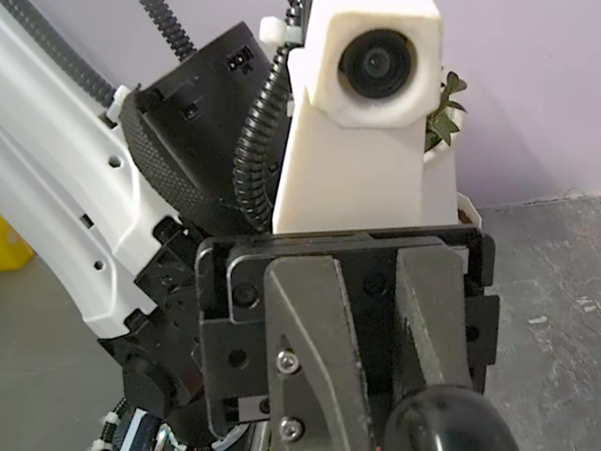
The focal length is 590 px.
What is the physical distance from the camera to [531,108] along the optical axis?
62.6 centimetres

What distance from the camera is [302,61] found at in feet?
0.57

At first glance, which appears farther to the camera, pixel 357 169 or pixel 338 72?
pixel 357 169

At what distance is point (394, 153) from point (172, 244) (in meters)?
0.17

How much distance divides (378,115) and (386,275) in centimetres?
4.7

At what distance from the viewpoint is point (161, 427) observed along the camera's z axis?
1.780ft

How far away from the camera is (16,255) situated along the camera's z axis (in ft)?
2.57

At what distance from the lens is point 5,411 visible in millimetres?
611

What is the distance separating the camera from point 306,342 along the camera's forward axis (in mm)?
155

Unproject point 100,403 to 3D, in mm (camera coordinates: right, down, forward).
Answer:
(-178, 156, 585)

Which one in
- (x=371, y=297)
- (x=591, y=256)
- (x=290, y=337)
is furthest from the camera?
(x=591, y=256)

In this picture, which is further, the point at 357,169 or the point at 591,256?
the point at 591,256

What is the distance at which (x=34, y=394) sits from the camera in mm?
620

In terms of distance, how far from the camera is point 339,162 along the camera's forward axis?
187mm

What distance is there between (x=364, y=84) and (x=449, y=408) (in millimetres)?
92

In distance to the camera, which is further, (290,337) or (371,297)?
(371,297)

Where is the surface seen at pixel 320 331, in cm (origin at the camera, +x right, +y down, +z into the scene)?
(0.7, 2.6, 15.6)

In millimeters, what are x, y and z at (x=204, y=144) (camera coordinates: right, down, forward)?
(-36, -30, 257)

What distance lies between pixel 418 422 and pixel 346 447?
2.7cm

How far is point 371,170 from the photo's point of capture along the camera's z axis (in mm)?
189

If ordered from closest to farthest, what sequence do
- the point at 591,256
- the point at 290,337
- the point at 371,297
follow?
1. the point at 290,337
2. the point at 371,297
3. the point at 591,256

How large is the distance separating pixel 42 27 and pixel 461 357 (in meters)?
0.29

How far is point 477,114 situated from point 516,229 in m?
0.13
